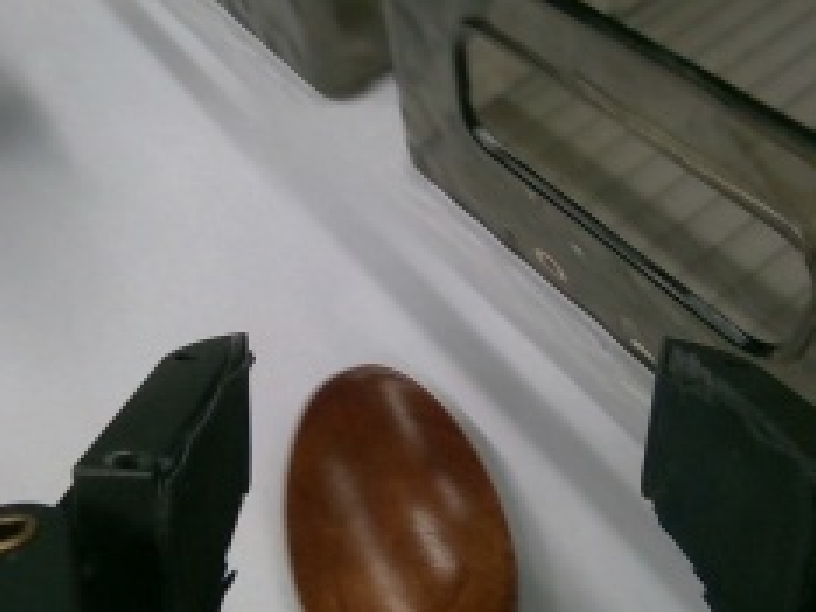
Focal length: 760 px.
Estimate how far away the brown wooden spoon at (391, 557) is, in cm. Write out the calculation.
Real size ≈ 4.2 cm
Edges: (288, 557), (513, 557)
Size in the image = 513 - 288 = 225 px
Distance from the camera = focal length × real size / size in the image = 760 × 4.2 / 225 = 14.2 cm
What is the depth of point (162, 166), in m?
0.23
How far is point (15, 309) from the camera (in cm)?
20.9
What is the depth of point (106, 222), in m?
0.22
